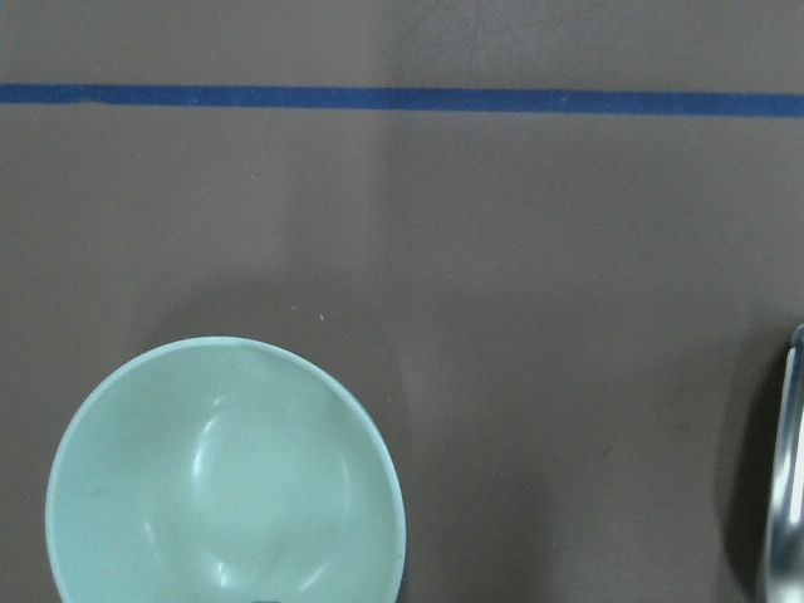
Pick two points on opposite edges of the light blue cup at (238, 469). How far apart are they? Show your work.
Real span ~ 12.6 cm
Endpoints: (52, 469), (393, 469)
Apparent span = 393 - 52 = 341 px
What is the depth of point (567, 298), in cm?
25.0
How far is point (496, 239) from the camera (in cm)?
25.4
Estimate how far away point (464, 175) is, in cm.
25.7
